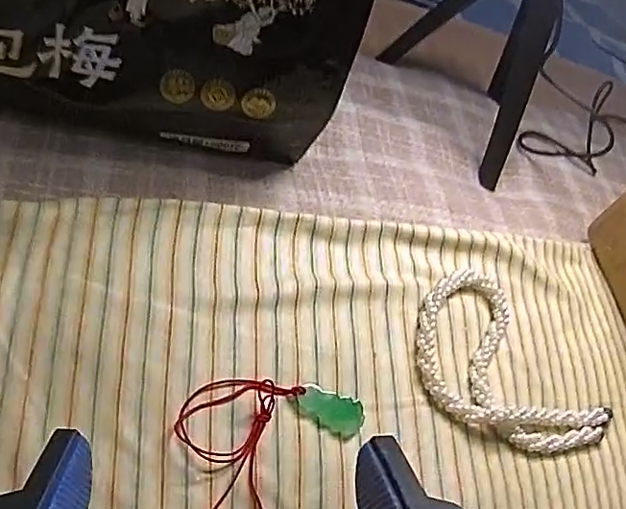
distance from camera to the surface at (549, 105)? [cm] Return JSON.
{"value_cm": 49.6}
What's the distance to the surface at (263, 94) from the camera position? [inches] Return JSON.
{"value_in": 11.0}
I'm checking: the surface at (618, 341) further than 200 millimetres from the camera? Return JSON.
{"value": true}
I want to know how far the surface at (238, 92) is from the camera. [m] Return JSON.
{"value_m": 0.276}
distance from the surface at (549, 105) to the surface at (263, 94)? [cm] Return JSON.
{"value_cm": 32.8}
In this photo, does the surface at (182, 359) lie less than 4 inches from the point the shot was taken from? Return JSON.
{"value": false}
